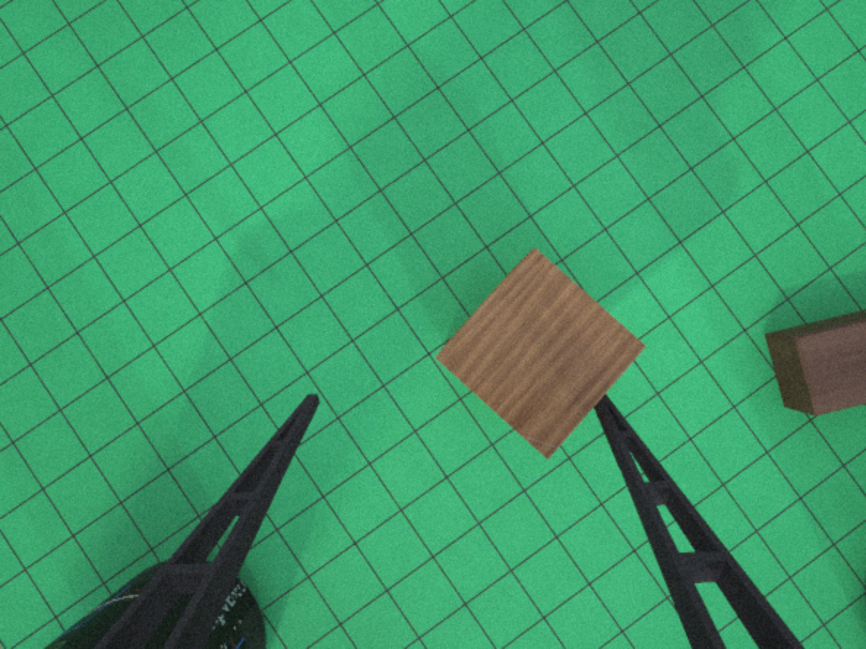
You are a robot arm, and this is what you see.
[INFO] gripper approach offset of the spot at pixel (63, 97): 8 centimeters
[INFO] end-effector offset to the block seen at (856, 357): right 16 centimeters, up 1 centimeter, forward 1 centimeter
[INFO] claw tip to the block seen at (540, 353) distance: 4 centimeters
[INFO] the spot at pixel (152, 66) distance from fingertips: 19 centimeters
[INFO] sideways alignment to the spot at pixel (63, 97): left 17 centimeters
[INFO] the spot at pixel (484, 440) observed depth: 16 centimeters
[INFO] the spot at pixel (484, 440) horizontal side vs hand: right
